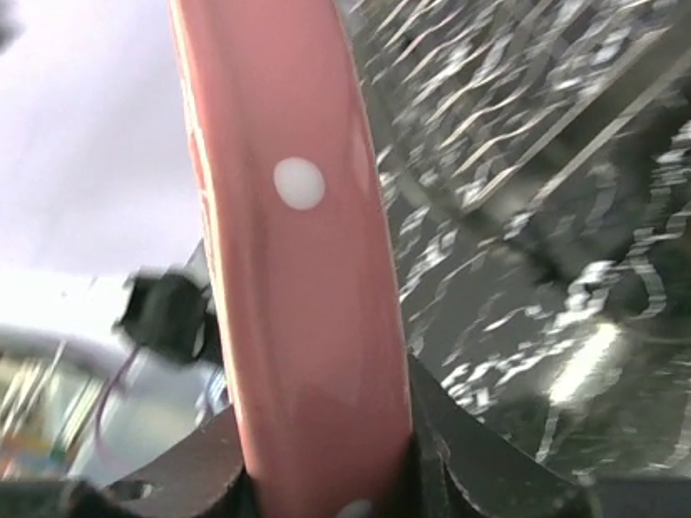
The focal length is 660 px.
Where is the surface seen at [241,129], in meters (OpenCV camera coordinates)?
(-0.013, -0.016, 0.080)

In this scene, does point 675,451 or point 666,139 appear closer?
point 675,451

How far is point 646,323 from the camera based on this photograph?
1.264 feet

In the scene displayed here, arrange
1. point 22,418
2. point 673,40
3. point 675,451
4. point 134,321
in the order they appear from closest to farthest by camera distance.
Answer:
point 675,451, point 673,40, point 134,321, point 22,418

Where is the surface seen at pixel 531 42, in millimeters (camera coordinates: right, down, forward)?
(162, -189, 572)

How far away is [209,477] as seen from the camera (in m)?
0.08

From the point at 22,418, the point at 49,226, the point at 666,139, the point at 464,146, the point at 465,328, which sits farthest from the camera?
the point at 22,418

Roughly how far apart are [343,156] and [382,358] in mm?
27

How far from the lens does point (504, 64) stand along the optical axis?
59.0 cm

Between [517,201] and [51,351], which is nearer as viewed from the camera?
[517,201]

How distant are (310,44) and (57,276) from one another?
0.64 meters

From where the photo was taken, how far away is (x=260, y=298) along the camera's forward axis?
0.257 ft

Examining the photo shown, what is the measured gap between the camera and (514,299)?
1.550 ft

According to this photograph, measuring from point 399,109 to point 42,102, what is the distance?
1.484 ft

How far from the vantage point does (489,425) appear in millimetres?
97

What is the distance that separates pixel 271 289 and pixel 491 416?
41 mm

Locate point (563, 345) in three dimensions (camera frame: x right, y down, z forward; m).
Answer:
(0.142, 0.056, 0.425)

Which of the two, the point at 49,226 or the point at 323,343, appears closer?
the point at 323,343

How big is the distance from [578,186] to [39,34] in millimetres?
658

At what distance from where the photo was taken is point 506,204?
51.4cm

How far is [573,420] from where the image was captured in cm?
39.8

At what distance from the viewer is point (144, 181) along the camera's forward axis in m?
0.91

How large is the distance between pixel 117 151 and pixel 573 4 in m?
0.60
